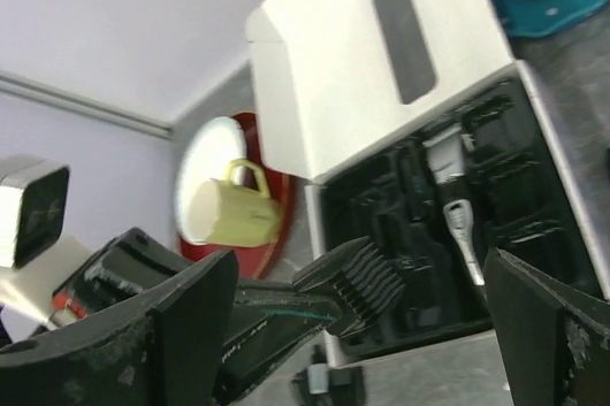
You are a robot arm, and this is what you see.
- Looking at this photo, which direction (right or left) should the gripper shift to line up with the blue plate seen at (543, 13)?
A: right
B: left
- A
- In this photo, is the gripper on the right or the left side of the box seen at (380, 46)?
A: right
B: left
- B
